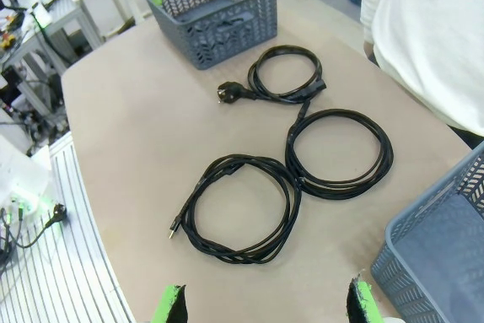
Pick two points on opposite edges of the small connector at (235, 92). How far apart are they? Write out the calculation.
Actual span ≈ 6.3 cm
Opposite edges: (217, 92), (253, 92)
Apparent span = 253 - 217 = 36 px
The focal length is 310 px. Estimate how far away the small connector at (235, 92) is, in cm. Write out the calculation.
Distance from the camera = focal length × actual span / apparent span = 310 × 6.3 / 36 = 54.2 cm
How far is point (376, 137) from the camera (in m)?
0.470
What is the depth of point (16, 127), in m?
1.472
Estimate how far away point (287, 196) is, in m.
0.426
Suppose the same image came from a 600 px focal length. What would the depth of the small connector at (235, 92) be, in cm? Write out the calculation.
Distance from the camera = focal length × actual span / apparent span = 600 × 6.3 / 36 = 105.0 cm
